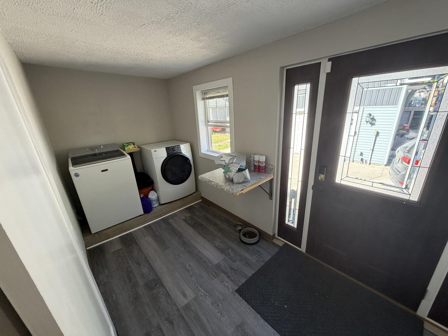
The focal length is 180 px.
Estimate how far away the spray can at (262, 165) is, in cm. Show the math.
Edges: (262, 155), (262, 173)
Physical span ~ 21.7 cm
Span in the image = 173 - 155 = 18 px
Distance from the camera = focal length * physical span / span in the image = 180 * 21.7 / 18 = 217.0 cm
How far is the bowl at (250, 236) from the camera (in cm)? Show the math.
Edges: (239, 236), (259, 236)
Physical span ~ 28.0 cm
Span in the image = 259 - 239 = 20 px
Distance from the camera = focal length * physical span / span in the image = 180 * 28.0 / 20 = 252.0 cm
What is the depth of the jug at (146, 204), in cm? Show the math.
Edges: (142, 194), (146, 213)
Physical span ~ 32.0 cm
Span in the image = sqrt((146 - 142)**2 + (213 - 194)**2) = 19 px
Distance from the camera = focal length * physical span / span in the image = 180 * 32.0 / 19 = 303.2 cm
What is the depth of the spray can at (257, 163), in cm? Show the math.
Edges: (256, 154), (256, 172)
Physical span ~ 21.6 cm
Span in the image = 172 - 154 = 18 px
Distance from the camera = focal length * physical span / span in the image = 180 * 21.6 / 18 = 216.0 cm
